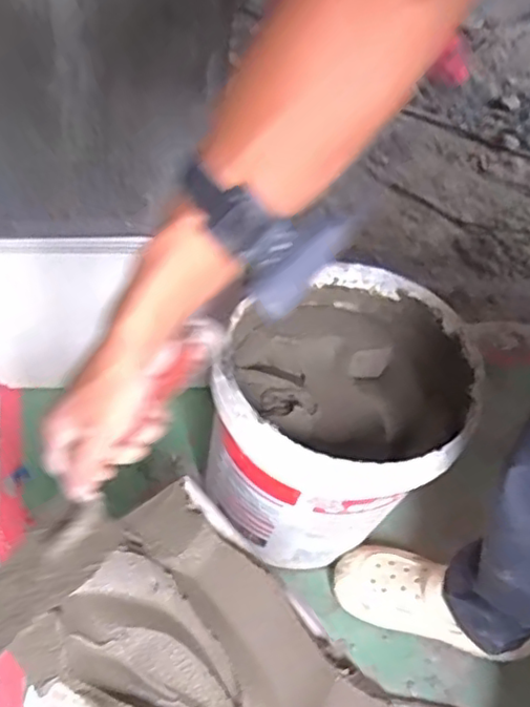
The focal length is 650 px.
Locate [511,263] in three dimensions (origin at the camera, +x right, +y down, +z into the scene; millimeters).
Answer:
(481, -152, 1538)

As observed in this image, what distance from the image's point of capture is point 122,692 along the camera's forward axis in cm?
49.1

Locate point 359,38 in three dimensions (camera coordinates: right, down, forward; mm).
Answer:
(40, -147, 383)

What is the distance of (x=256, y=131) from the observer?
40.4 cm

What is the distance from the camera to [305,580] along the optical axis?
983mm

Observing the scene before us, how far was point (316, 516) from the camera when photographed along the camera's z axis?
2.756 ft

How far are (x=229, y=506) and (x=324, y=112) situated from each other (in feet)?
2.029

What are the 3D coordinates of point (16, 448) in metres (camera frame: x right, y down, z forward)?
(-0.413, 0.157, 1.019)

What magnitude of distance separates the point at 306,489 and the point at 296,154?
486 mm

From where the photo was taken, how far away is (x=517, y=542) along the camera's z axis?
0.677 meters

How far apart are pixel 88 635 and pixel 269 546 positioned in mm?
454

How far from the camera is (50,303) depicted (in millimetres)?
1066

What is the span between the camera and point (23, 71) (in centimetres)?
85.3

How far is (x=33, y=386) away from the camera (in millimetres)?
1099

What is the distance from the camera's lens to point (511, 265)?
1.535 m
